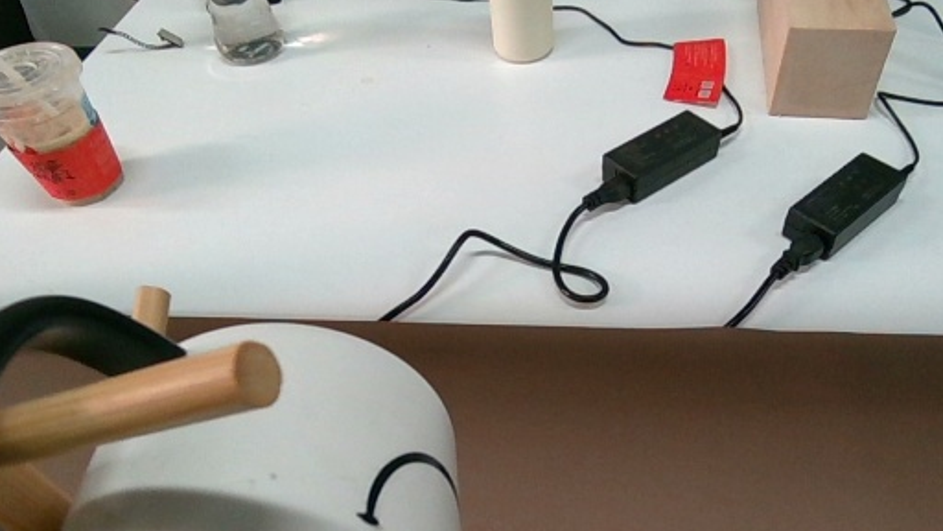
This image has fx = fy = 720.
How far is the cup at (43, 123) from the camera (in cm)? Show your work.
Real span: about 8.3 cm
Edge pixels: (13, 154), (80, 86)
Apparent span = sqrt((80 - 13)^2 + (154 - 86)^2) = 95 px
Distance = focal length * real span / apparent span = 720 * 8.3 / 95 = 62.9 cm
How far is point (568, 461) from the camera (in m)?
0.46
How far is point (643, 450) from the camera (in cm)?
46.2
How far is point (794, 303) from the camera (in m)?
0.55
